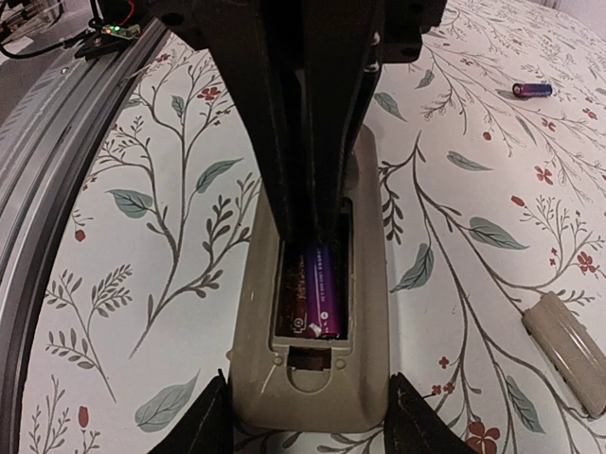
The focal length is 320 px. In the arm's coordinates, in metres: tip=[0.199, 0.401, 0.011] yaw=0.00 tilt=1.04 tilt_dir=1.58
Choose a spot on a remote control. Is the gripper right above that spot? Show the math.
Remote control: pixel (312, 378)
Going straight down, the gripper lands at: (308, 389)
Gap right in the picture ≈ 0.001 m
Gap up in the picture ≈ 0.002 m
Picture right, in the arm's axes = (cos(yaw), sin(yaw)) = (cos(0.00), sin(0.00)) = (1.000, 0.000)
Picture up, in the arm's axes = (-sin(yaw), cos(yaw)) = (0.000, 1.000)
Move = gap right * picture right + gap up * picture up = 0.001 * (1.000, 0.000) + 0.002 * (0.000, 1.000) = (0.001, 0.002) m
Target = tip + move = (0.199, 0.401) + (0.001, 0.002) = (0.200, 0.403) m
Length of the move = sqrt(0.001^2 + 0.002^2) = 0.002 m
Lined up (within 0.02 m)? 0.002 < 0.02, so yes
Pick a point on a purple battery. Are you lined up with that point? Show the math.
Purple battery: pixel (322, 288)
Going straight down, the gripper lands at: (308, 389)
Gap right in the picture ≈ 0.004 m
Gap up in the picture ≈ 0.029 m
Picture right, in the arm's axes = (cos(yaw), sin(yaw)) = (cos(0.00), sin(0.00)) = (1.000, 0.000)
Picture up, in the arm's axes = (-sin(yaw), cos(yaw)) = (0.000, 1.000)
Move = gap right * picture right + gap up * picture up = 0.004 * (1.000, 0.000) + 0.029 * (0.000, 1.000) = (0.004, 0.029) m
Target = tip + move = (0.199, 0.401) + (0.004, 0.029) = (0.203, 0.430) m
Length of the move = sqrt(0.004^2 + 0.029^2) = 0.029 m
Lined up (within 0.02 m)? 0.029 >= 0.02, so no
